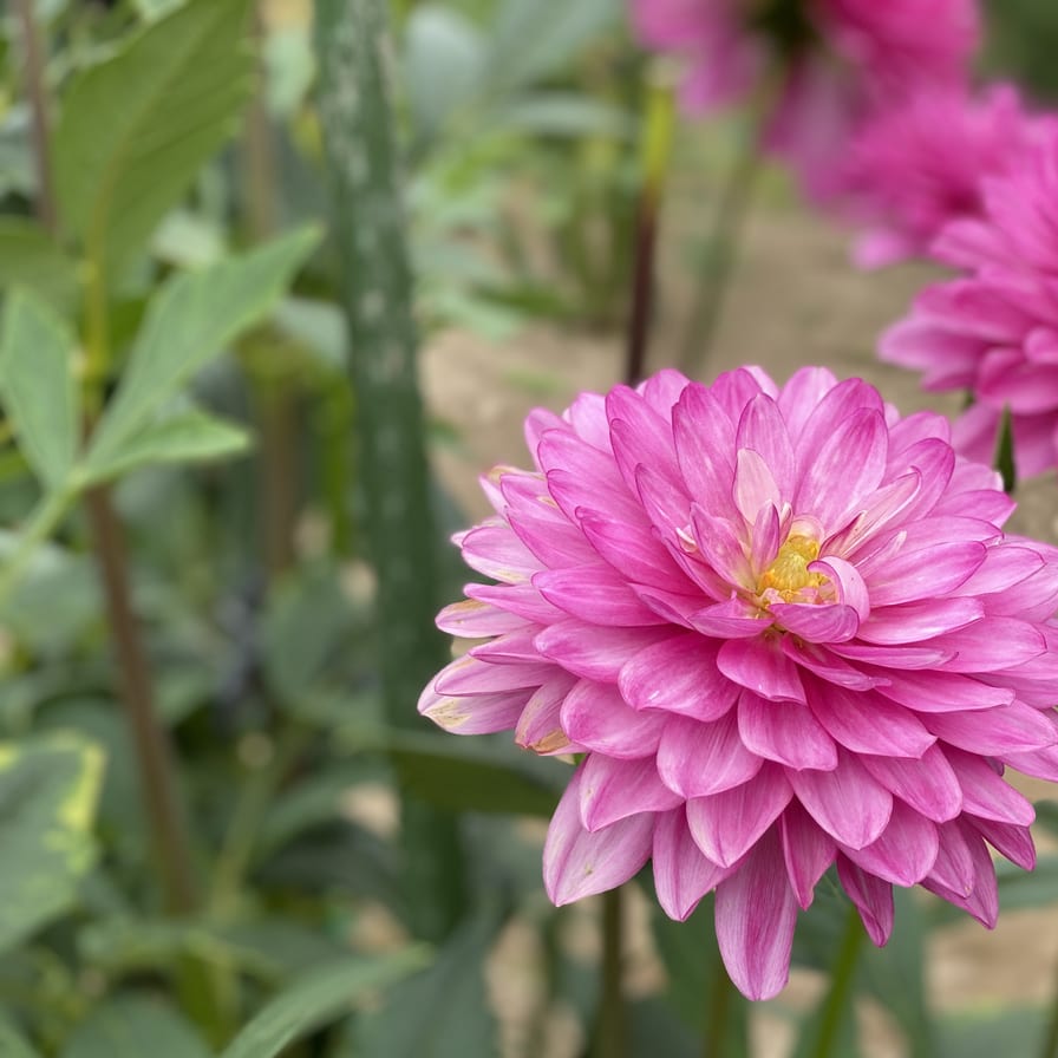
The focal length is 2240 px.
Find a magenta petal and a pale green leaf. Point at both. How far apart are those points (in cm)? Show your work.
Magenta petal: at (757, 921), depth ~ 35.3 cm
Pale green leaf: at (194, 334), depth ~ 49.7 cm
Difference in the image plane ~ 16.5 cm
Depth difference = 49.7 - 35.3 = 14.4 cm
Total distance = sqrt(difference in the image plane**2 + depth difference**2) = sqrt(16.5**2 + 14.4**2) = 21.9 cm
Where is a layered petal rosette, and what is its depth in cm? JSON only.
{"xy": [765, 654], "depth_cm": 35.6}
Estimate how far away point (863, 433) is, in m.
0.369
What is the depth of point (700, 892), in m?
0.343
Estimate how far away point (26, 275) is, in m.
0.530
